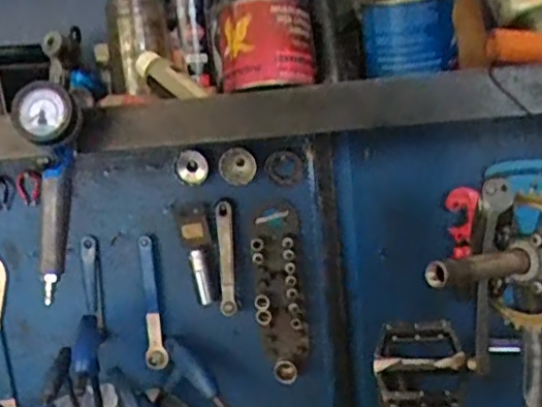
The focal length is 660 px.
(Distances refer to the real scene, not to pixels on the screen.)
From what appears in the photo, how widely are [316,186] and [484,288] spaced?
0.347 meters

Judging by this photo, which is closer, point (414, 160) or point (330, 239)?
point (414, 160)

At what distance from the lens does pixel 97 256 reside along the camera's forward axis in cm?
96.4

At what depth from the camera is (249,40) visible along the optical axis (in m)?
0.661

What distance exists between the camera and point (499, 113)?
0.681 meters

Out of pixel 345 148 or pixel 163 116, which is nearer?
pixel 163 116

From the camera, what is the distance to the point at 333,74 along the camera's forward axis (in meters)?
0.728

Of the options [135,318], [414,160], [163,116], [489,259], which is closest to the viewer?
[489,259]

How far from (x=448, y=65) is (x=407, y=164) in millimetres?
225

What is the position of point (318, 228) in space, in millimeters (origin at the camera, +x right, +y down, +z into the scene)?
(69, 37, 955)

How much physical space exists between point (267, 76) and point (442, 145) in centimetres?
25.8

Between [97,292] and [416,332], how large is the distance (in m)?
0.483

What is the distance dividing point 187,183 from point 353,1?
32.6 cm

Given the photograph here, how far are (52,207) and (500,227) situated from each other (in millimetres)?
459

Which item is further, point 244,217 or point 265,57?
point 244,217

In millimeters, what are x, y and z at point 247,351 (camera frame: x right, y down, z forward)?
(-34, 214, 944)

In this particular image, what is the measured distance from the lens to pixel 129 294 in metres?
0.963

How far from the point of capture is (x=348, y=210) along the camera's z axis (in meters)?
0.945

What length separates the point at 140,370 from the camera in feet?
3.178

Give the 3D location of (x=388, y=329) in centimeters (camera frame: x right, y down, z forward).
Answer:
(13.2, 14.0, 73.4)

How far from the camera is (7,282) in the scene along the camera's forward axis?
98.3 cm

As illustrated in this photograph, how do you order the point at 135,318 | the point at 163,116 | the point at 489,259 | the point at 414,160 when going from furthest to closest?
the point at 135,318
the point at 414,160
the point at 163,116
the point at 489,259

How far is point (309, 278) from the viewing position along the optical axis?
956 mm
